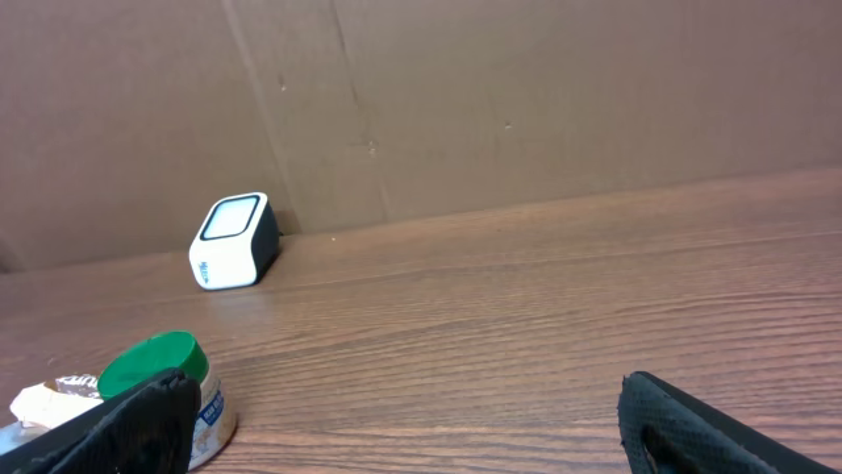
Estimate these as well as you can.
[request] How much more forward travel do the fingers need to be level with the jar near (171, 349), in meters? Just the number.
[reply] 0.175
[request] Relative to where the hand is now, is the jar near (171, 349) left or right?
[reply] left
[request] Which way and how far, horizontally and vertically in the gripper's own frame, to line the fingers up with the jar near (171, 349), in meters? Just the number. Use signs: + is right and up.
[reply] [-0.182, -0.134]
